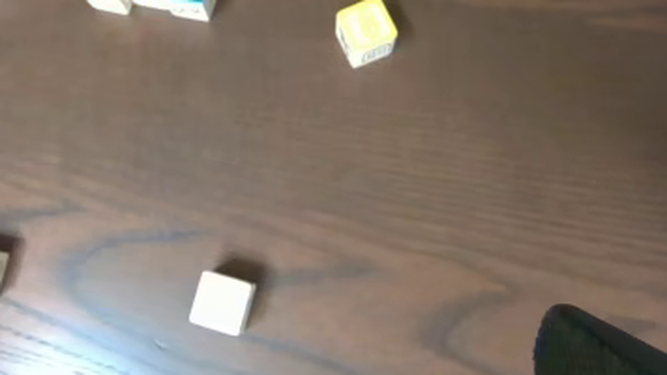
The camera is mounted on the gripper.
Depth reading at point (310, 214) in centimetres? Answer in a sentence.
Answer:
In this image, the depth of point (310, 214) is roughly 39.5 cm.
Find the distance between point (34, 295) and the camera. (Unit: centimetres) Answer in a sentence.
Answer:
Looking through the camera, point (34, 295) is about 38.3 cm away.
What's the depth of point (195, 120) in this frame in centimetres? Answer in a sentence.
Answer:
From the viewpoint of this photo, point (195, 120) is 40.3 cm away.
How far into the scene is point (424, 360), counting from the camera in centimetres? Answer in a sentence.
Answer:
The camera sees point (424, 360) at a depth of 38.3 cm.
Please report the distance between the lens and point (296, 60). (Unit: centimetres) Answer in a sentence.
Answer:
Point (296, 60) appears at a camera distance of 41.0 cm.
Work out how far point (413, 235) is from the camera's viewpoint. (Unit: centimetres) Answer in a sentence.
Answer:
The depth of point (413, 235) is 39.4 cm.
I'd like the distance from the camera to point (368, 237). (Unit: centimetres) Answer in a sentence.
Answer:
The camera sees point (368, 237) at a depth of 39.3 cm.
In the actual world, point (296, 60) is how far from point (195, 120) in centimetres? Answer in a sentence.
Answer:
The segment joining point (296, 60) and point (195, 120) has a length of 8.0 cm.
